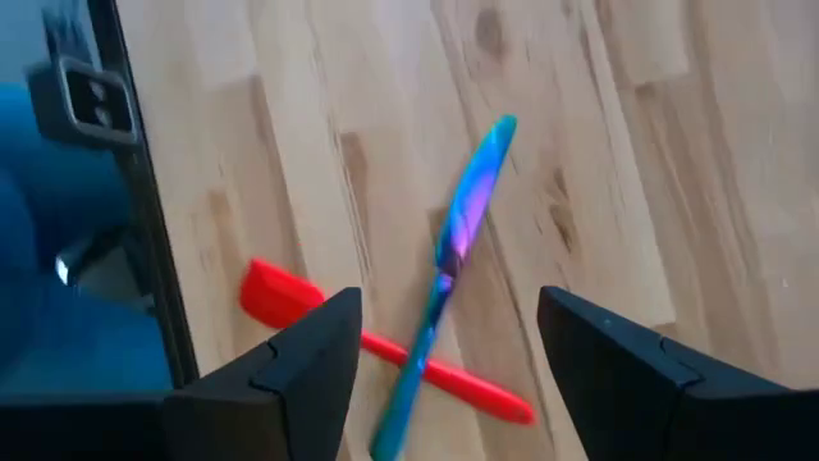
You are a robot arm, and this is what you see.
- Which is more near to the fingers, the red spatula at (x=275, y=297) or the blue-purple knife at (x=463, y=231)? Reply in plain English.
- Nearer: the blue-purple knife
